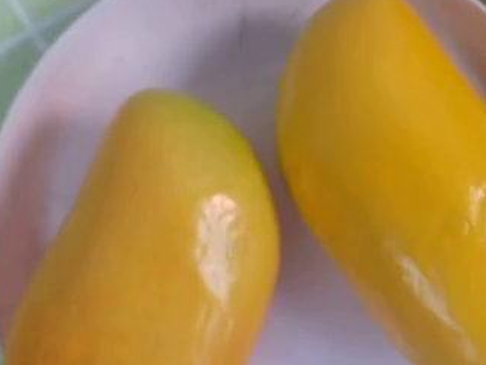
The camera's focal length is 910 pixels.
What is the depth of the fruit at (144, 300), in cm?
25.1
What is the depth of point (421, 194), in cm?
23.5
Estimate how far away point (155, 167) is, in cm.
24.1
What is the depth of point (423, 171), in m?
0.235
